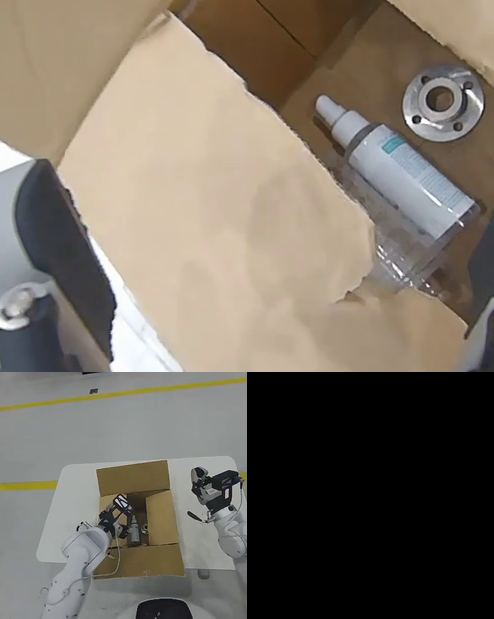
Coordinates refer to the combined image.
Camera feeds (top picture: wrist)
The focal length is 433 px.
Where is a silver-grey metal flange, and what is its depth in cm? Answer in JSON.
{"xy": [441, 101], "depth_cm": 32.1}
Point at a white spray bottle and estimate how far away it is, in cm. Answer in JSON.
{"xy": [388, 159], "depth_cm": 29.9}
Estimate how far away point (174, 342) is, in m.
0.212
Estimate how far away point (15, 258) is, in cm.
8.5
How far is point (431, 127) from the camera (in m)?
0.315
